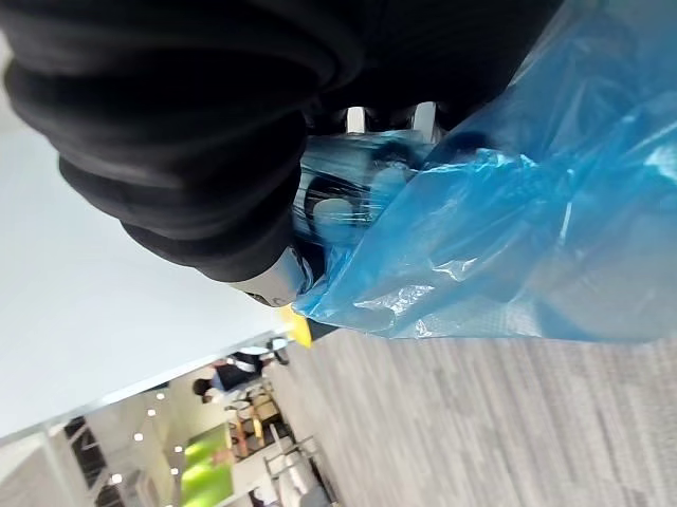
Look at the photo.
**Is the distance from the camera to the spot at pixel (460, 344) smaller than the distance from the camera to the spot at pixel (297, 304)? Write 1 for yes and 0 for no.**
0

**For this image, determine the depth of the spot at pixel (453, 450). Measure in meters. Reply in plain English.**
The spot at pixel (453, 450) has a depth from the camera of 1.27 m.

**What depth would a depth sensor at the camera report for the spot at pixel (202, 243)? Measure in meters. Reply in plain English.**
Measured from the camera, the spot at pixel (202, 243) is 0.07 m away.

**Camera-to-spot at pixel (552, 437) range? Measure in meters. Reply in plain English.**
Relative to the camera, the spot at pixel (552, 437) sits at a depth of 0.83 m.

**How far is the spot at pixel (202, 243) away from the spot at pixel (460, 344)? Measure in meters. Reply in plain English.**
distance from the spot at pixel (202, 243) to the spot at pixel (460, 344) is roughly 1.07 m

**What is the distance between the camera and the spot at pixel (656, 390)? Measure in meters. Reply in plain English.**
The spot at pixel (656, 390) has a depth from the camera of 0.58 m.

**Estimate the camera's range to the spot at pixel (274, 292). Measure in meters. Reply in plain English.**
The spot at pixel (274, 292) lies at roughly 0.10 m from the camera.

